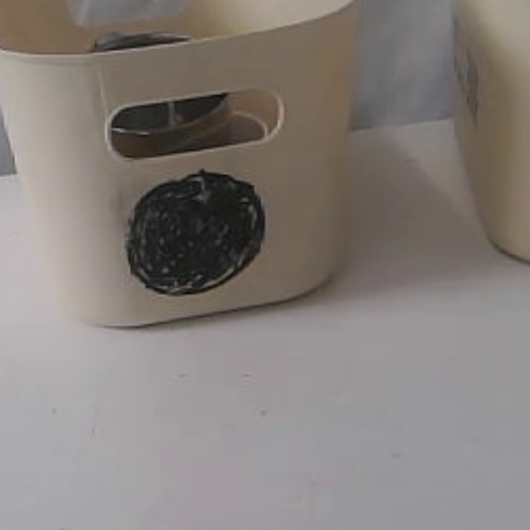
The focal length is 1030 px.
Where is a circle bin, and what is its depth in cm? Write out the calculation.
Position in the image: (156, 232)
Edges: (13, 147), (350, 98)
Apparent size = √((350 − 13)² + (147 − 98)²) = 341 px
Actual size ≈ 15.8 cm
Distance from the camera = focal length × actual size / apparent size = 1030 × 15.8 / 341 = 47.7 cm
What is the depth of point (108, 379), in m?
0.491
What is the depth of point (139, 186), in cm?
47.2
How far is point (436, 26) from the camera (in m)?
0.755
